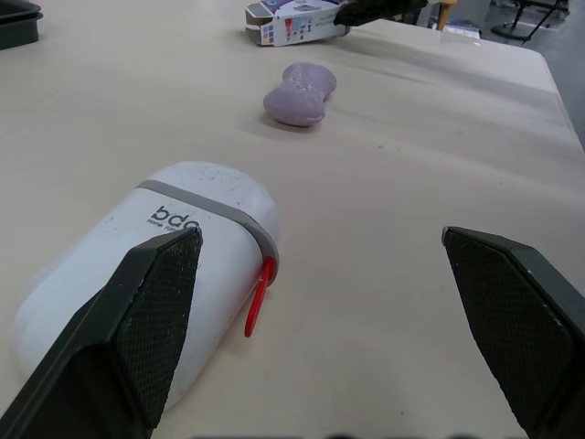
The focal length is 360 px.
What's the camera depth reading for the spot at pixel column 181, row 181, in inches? 6.0 inches
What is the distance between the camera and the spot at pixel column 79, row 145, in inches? 9.2 inches
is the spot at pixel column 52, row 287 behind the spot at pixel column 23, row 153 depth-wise no
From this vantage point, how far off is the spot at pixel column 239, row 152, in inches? 9.7 inches
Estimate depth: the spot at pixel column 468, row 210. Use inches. 8.9 inches
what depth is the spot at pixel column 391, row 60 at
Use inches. 16.8 inches
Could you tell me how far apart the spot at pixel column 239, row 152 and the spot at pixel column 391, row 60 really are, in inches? 10.9 inches
